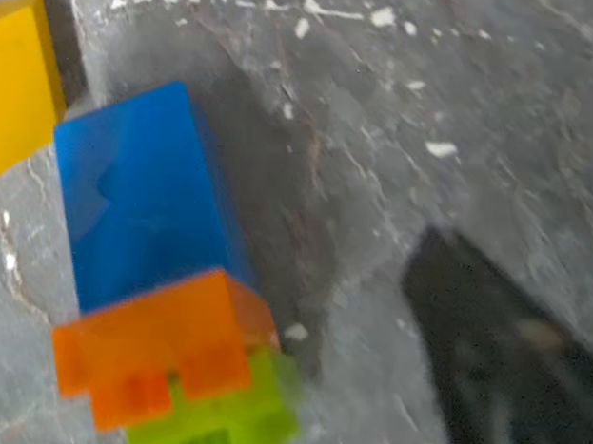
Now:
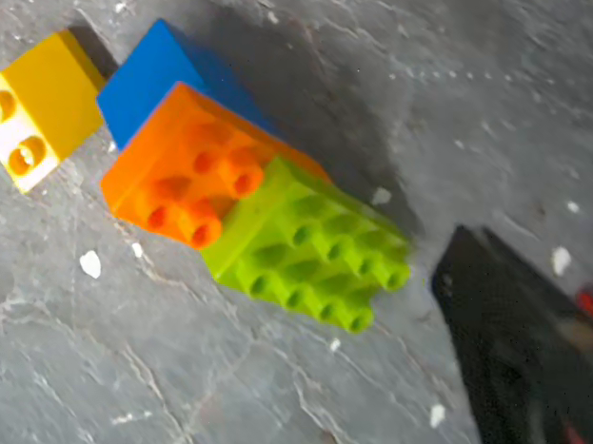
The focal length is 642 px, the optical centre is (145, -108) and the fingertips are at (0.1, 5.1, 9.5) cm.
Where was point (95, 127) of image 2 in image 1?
[34, 151]
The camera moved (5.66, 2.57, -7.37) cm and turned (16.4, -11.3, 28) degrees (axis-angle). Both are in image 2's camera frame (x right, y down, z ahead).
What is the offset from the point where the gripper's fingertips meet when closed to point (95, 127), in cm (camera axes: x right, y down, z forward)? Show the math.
In image 1: (34, 151)
Lens distortion: small
Corrected for the turn = (34, 151) rotated by (-16.4, 11.3, -28) degrees = (359, 390)
Parallax in x = 359 - 95 = 264 px
Pixels from centre = 359 - 145 = 214 px
Depth = (focal length * move right - pixels from centre * move ahead) / parallax = (642 * 5.66 - 214 * (-7.37)) / 264 = (3633.72 - (-1577.18)) / 264 = 5210.9 / 264 = 19.7 cm
Right of the camera ≈ -1.5 cm
Down from the camera ≈ 6.7 cm
Offset = (right, down, depth) - fingertips = (-1.5, 6.7, 19.7) - (0.1, 5.1, 9.5) = (-1.6, 1.6, 10.2) cm
Between the fingers? no
